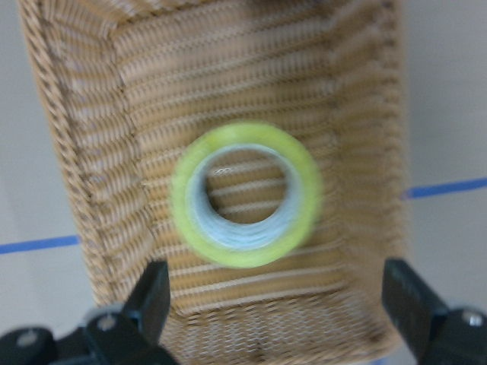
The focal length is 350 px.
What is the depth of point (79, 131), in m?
0.274
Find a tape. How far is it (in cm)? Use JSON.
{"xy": [229, 243], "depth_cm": 30.1}
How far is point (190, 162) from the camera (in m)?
0.289
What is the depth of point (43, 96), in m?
0.257
